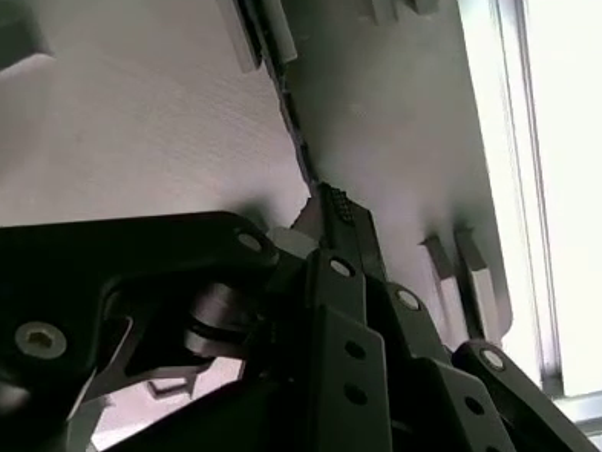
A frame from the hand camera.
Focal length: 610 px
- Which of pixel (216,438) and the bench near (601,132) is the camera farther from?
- The bench near (601,132).
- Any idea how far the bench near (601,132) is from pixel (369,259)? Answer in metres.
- Around 0.100 metres.
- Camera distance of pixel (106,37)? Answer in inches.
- Around 6.9 inches.
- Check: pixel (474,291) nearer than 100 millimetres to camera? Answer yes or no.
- No.
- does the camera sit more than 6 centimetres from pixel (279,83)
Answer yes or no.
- Yes.
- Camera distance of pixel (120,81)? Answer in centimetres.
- Around 18.1 centimetres.
